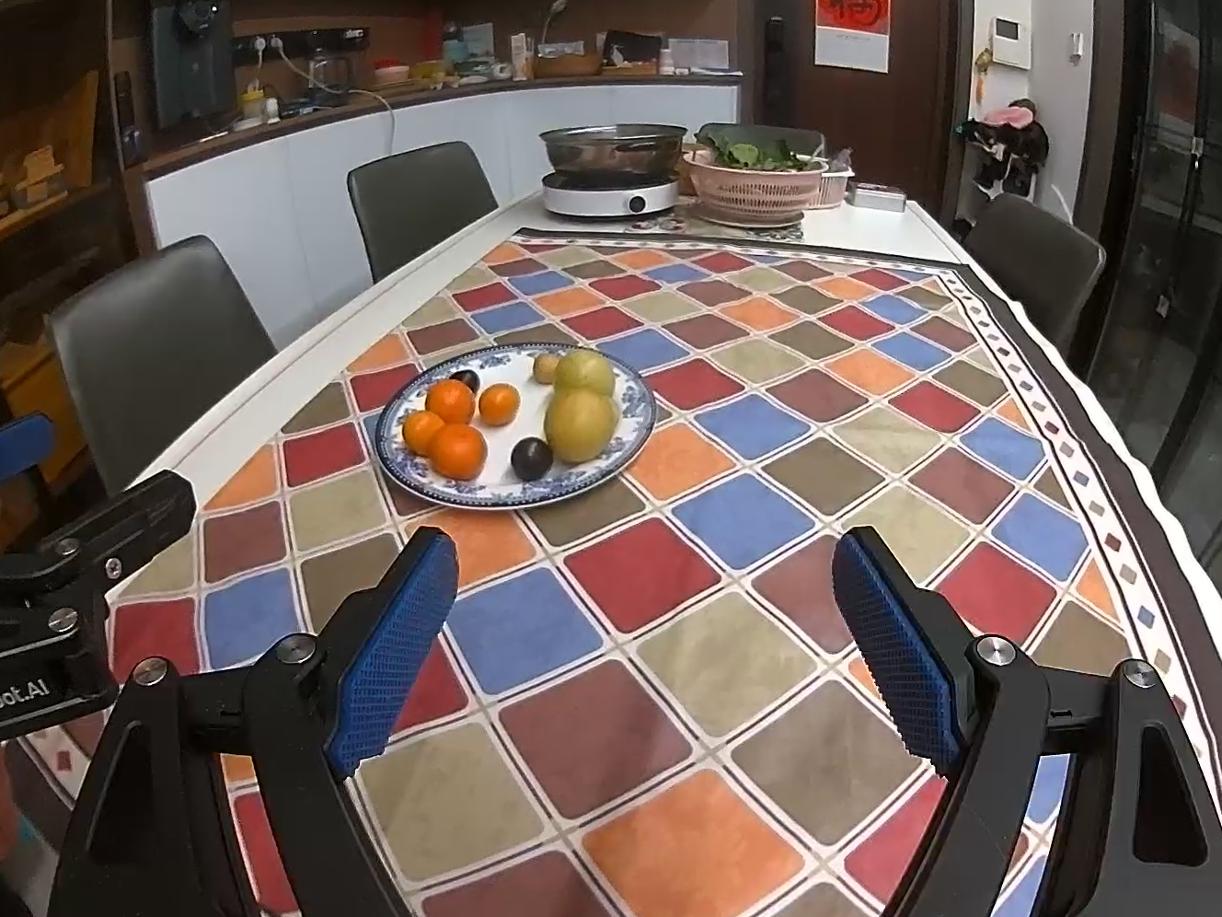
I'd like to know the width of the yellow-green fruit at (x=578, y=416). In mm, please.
47
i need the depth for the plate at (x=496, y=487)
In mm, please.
368
